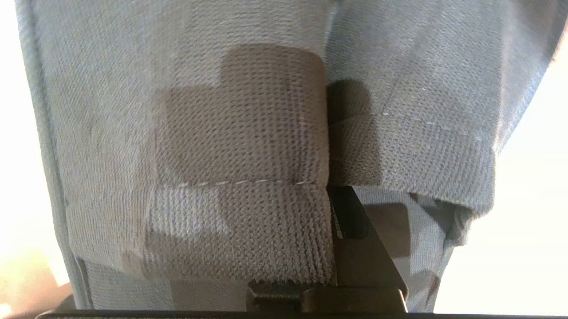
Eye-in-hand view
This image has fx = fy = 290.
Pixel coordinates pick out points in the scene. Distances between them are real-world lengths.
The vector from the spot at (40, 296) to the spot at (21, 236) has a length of 12.9cm.
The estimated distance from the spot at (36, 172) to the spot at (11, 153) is 5.8cm.
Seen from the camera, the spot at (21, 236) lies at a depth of 53.7cm.
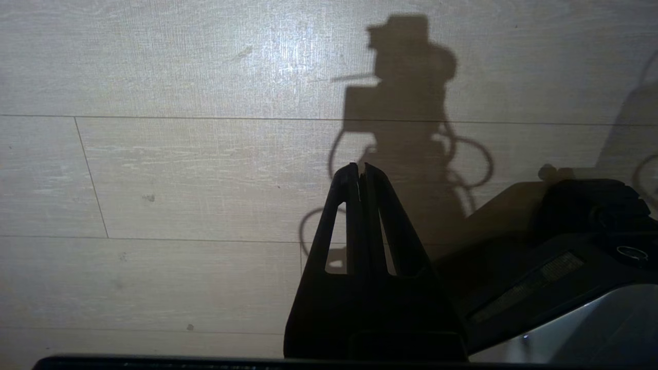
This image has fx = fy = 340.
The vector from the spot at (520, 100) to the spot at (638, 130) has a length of 17.7cm.
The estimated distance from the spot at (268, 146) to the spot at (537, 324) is 37.2cm.
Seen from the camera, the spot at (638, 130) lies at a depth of 46.1cm.
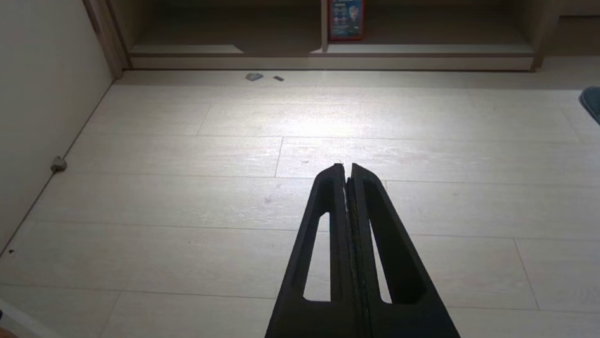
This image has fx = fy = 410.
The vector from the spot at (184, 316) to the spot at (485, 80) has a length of 132.5cm.
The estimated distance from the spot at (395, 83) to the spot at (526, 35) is 56.4cm.
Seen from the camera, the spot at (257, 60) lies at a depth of 164.8cm.
